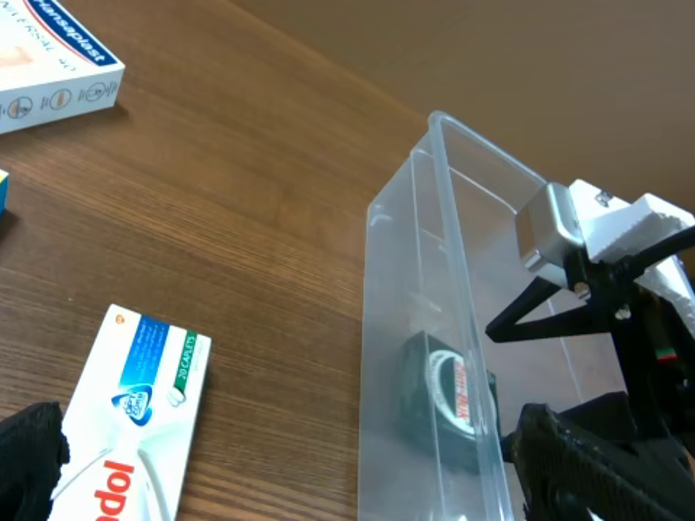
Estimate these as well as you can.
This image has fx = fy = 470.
### Could you work out how far sideways the hand must move to line up with the container at x=451, y=382?
Right by 0.072 m.

### how far ahead of the gripper tips is the container at x=451, y=382 along its axis
0.095 m.

